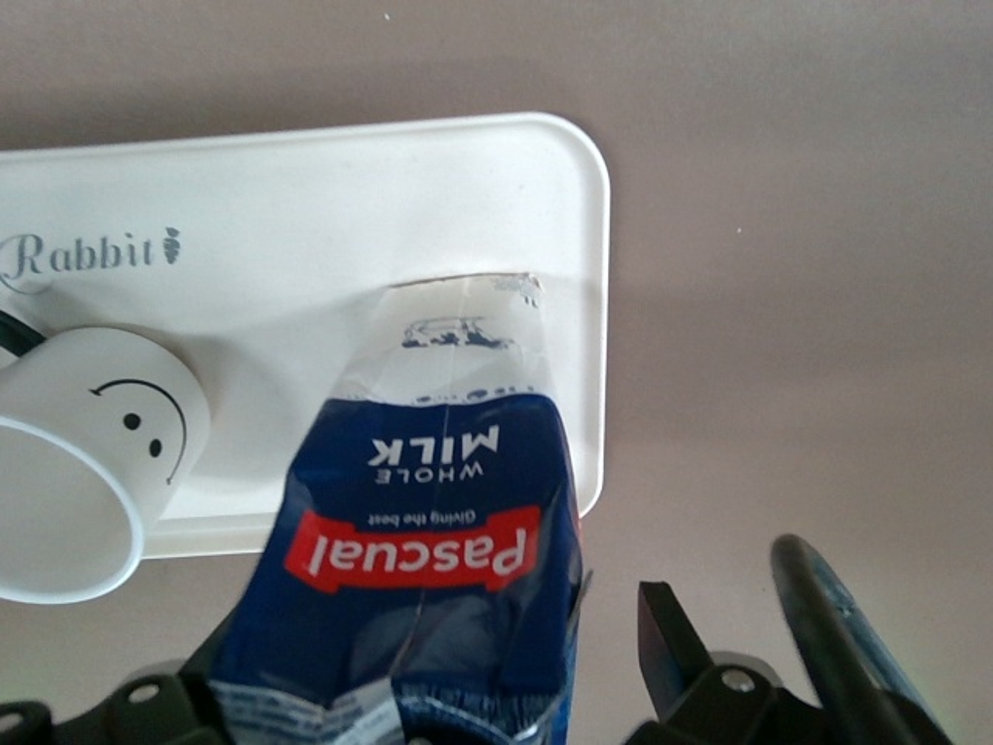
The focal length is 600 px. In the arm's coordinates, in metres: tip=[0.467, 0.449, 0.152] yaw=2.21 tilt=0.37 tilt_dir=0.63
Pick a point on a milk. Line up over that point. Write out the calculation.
Milk: pixel (427, 512)
Where the gripper would land: (475, 352)
Error right in the image ≈ -0.003 m
Error up in the image ≈ 0.046 m (measured parallel to the ground, though from here the point appears below the landing spot)
Image right, in the arm's axes = (cos(yaw), sin(yaw)) = (cos(2.21), sin(2.21)) = (-0.597, 0.803)
Image up, in the arm's axes = (-sin(yaw), cos(yaw)) = (-0.803, -0.597)
Move = error right × image right + error up × image up = -0.003 × (-0.597, 0.803) + 0.046 × (-0.803, -0.597) = (-0.035, -0.030) m
New position = tip + move = (0.467, 0.449) + (-0.035, -0.030) = (0.432, 0.419) m
Distance to move = √((-0.035)² + (-0.030)²) = 0.046 m
Lined up before the move (within 0.02 m)? 0.046 ≥ 0.02, so no
